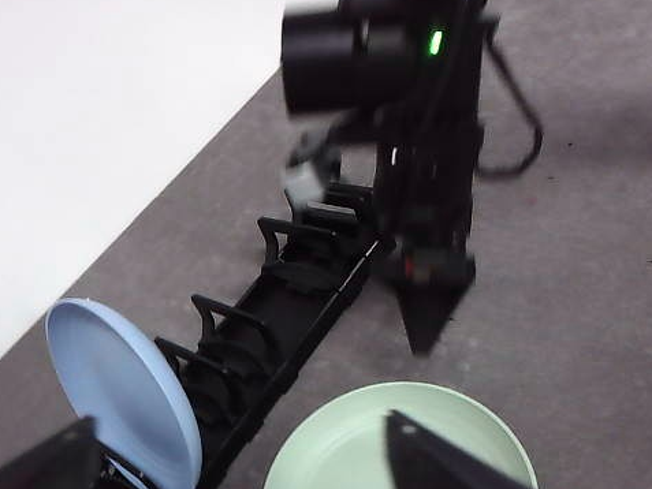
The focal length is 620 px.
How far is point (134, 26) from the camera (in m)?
0.842
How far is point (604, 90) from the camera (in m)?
0.672
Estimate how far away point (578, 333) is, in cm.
49.6
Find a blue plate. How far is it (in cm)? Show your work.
Location: (116, 379)
Endpoints: (52, 307), (199, 473)
Size in pixels = √((199 − 52)² + (473 − 307)²) = 222 px
Real size ≈ 18.3 cm
Depth = focal length × real size ÷ size in pixels = 620 × 18.3 ÷ 222 = 51.1 cm
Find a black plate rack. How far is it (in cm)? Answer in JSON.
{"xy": [256, 342], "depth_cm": 61.3}
